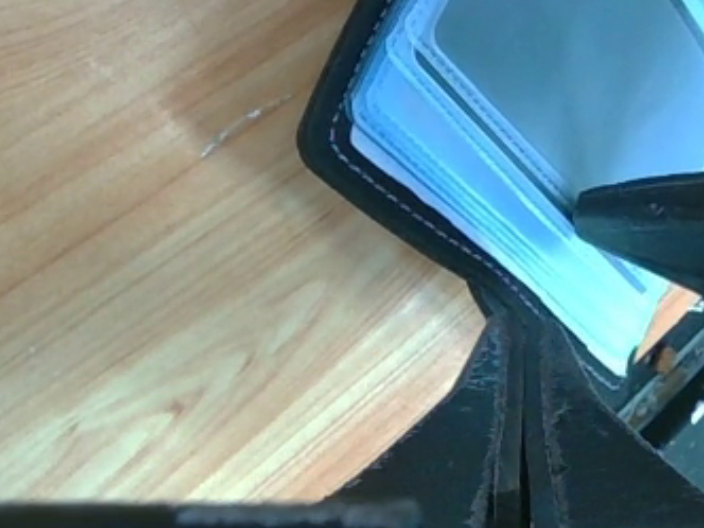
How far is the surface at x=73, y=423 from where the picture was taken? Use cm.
17.0 centimetres
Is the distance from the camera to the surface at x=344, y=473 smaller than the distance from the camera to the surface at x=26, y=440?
no
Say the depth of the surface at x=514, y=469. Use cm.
8.6 centimetres
